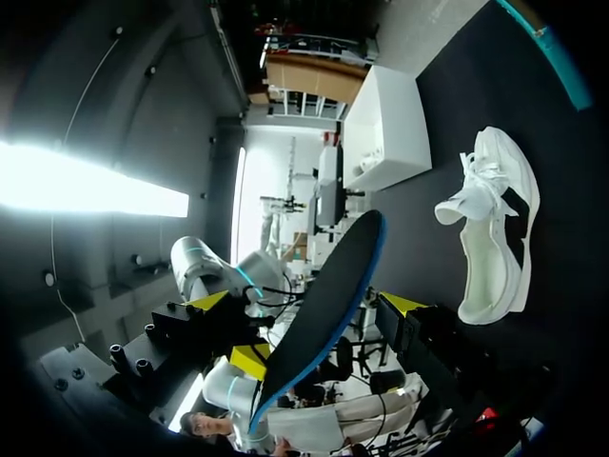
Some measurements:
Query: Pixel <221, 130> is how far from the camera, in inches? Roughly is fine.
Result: Roughly 179 inches.
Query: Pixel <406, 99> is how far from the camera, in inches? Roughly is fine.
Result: Roughly 16 inches.
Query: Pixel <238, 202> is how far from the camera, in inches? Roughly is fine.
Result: Roughly 184 inches.
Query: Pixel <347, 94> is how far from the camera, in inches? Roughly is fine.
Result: Roughly 119 inches.
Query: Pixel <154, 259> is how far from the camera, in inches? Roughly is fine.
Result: Roughly 101 inches.
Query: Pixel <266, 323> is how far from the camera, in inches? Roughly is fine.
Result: Roughly 10 inches.
